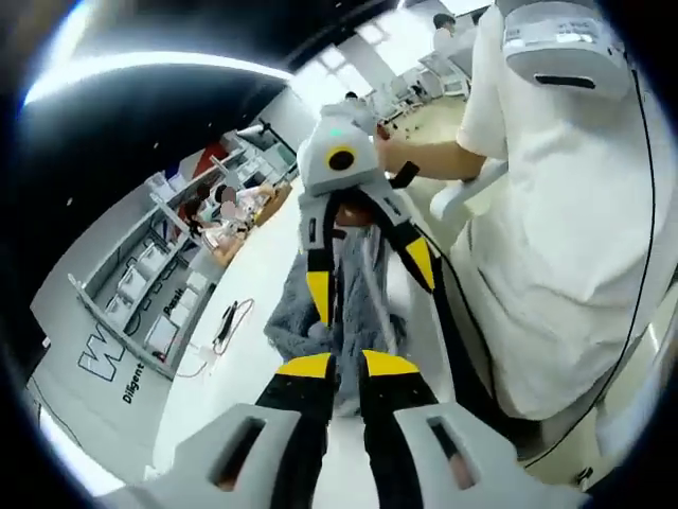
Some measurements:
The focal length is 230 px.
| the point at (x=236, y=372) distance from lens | 34 centimeters |
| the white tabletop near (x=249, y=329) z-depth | 39 centimeters |
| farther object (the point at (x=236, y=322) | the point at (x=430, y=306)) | The point at (x=236, y=322) |
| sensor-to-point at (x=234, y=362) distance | 36 centimeters |
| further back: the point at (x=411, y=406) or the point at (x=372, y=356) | The point at (x=372, y=356) |
